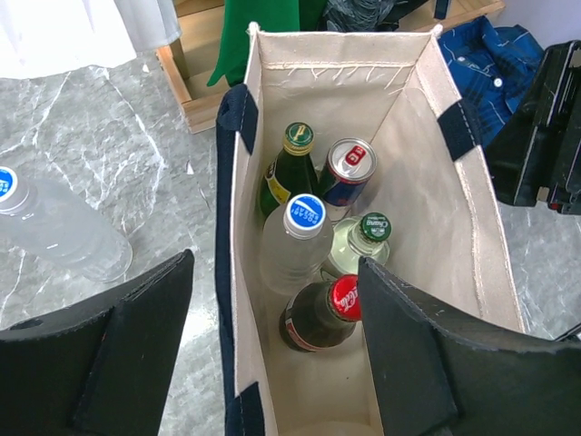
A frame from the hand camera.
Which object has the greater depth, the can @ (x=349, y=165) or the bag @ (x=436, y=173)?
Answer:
the can
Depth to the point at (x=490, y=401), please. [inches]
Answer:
approximately 2.2 inches
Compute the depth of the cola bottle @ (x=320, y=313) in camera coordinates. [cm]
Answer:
approximately 24.2 centimetres
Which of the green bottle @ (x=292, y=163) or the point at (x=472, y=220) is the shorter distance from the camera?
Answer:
the point at (x=472, y=220)
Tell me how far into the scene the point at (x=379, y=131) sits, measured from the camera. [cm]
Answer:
approximately 37.2 centimetres
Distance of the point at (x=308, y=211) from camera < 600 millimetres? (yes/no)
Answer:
yes
